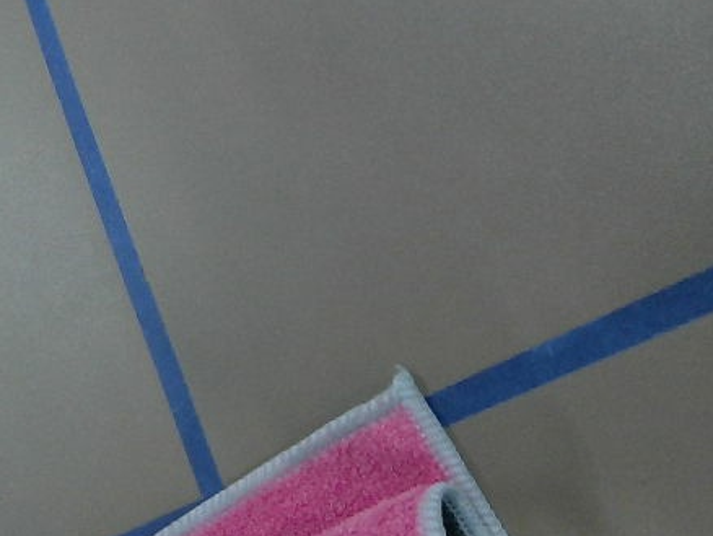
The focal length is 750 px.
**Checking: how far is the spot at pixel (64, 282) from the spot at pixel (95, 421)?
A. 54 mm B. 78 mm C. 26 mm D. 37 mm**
A. 54 mm

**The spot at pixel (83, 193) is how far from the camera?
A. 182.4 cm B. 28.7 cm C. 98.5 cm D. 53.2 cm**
B. 28.7 cm

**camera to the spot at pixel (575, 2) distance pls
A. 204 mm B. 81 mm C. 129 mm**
A. 204 mm

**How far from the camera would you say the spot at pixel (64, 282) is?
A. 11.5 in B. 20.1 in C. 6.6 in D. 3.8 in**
A. 11.5 in

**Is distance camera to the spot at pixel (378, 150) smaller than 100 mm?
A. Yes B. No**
B. No

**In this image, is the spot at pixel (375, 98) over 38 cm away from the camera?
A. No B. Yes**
A. No

